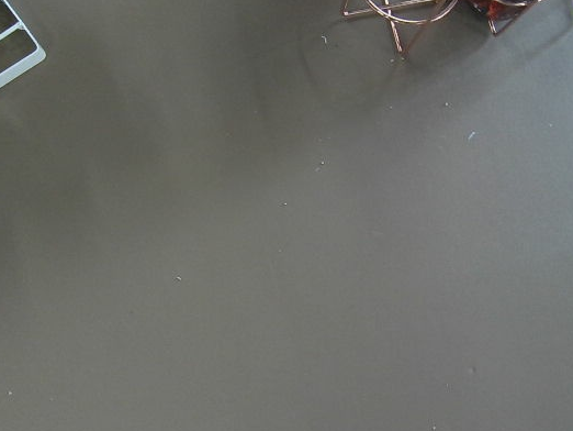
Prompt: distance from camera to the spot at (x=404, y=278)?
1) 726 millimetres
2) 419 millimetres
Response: 2

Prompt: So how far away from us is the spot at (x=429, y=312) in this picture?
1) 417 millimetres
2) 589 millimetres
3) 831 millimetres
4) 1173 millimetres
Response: 1

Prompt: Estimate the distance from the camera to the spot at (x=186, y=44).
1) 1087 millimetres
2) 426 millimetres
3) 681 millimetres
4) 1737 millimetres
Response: 2

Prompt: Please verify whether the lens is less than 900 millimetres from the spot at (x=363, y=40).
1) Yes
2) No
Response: 1

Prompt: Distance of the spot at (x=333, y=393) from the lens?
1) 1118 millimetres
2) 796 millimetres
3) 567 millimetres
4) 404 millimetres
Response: 4

